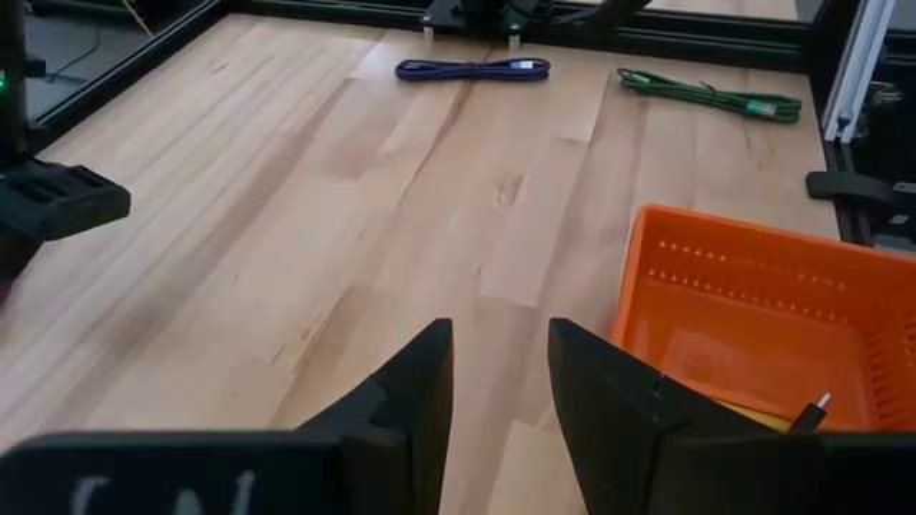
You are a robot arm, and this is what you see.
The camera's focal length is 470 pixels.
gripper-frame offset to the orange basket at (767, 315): right by 18.6 cm / down by 7.8 cm / forward by 17.1 cm
